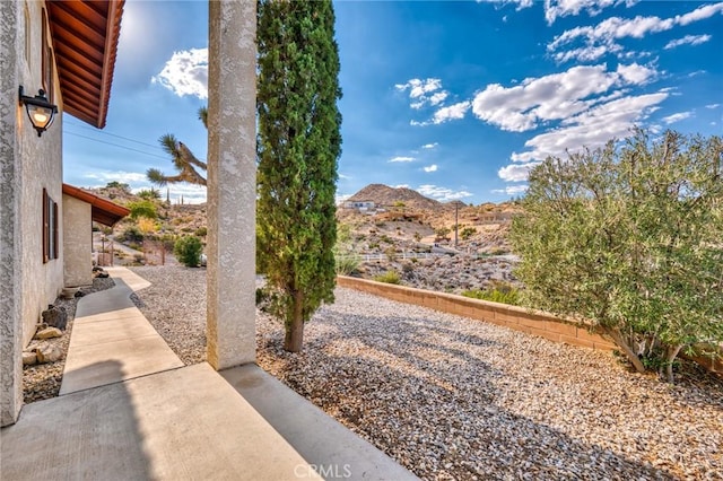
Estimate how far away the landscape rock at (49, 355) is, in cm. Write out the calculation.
Edges: (35, 353), (62, 353)
Physical span ~ 32.2 cm
Span in the image = 62 - 35 = 27 px
Focal length ~ 300 px
Distance from the camera = focal length * physical span / span in the image = 300 * 32.2 / 27 = 357.8 cm
